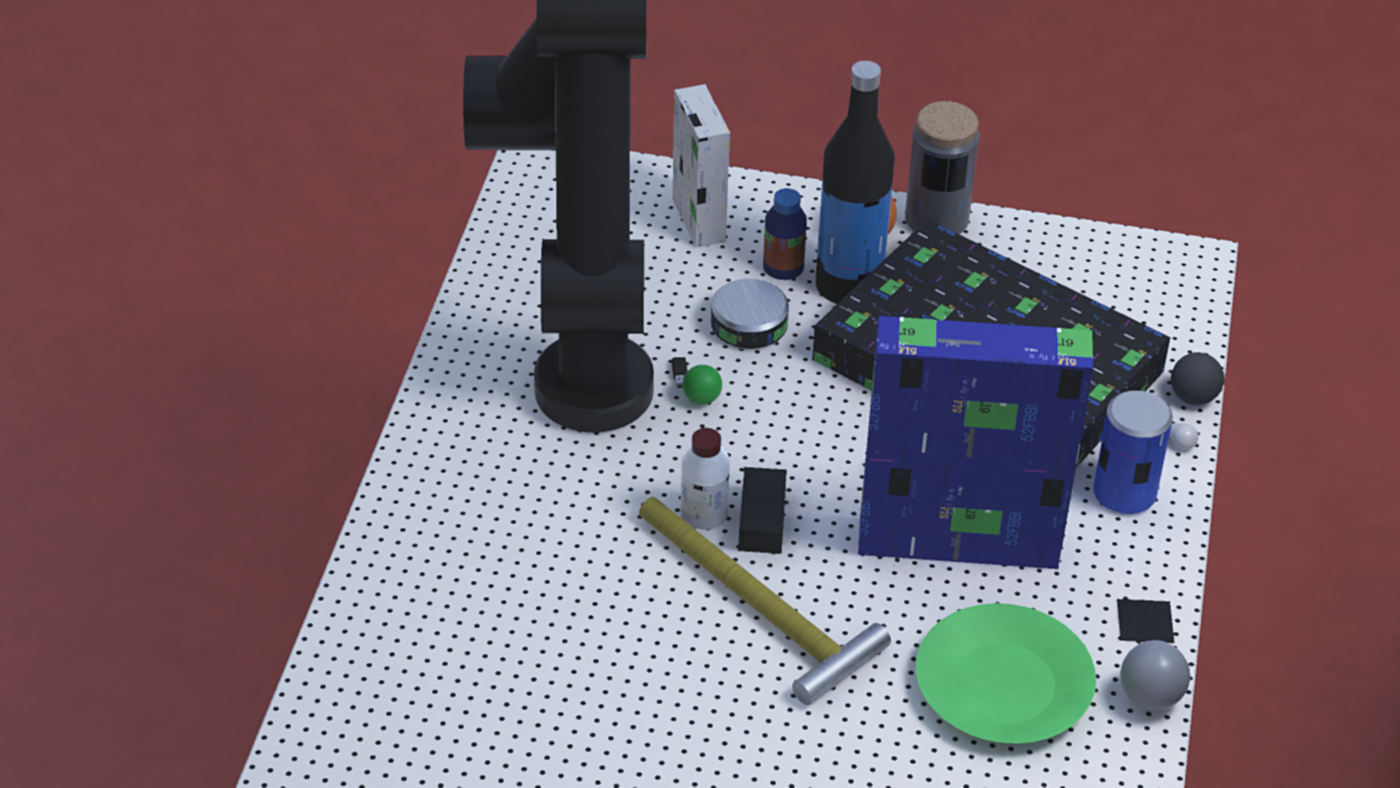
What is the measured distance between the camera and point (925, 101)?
4.32 metres

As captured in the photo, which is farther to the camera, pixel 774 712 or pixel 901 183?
pixel 901 183

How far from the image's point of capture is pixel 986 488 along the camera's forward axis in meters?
2.65

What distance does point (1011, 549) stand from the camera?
2707 millimetres

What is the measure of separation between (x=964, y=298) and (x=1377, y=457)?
108.8 cm

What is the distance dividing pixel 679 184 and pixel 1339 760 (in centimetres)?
113.1

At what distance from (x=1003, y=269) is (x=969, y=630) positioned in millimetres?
490

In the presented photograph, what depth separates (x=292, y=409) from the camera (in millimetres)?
3794

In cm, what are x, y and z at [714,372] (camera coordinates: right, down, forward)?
(1.5, -2.3, 286.0)

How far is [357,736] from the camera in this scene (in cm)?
255.5

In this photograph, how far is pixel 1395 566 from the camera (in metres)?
3.63

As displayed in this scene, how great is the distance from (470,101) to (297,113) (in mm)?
1564

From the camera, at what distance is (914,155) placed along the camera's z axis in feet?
9.88

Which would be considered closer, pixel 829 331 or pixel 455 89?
pixel 829 331

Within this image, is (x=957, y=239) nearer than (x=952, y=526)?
No

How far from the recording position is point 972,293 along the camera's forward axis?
2935 mm

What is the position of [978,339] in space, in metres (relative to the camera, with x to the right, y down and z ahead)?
(0.263, -0.051, 2.546)

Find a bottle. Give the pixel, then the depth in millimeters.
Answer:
(785, 236), 2977 millimeters
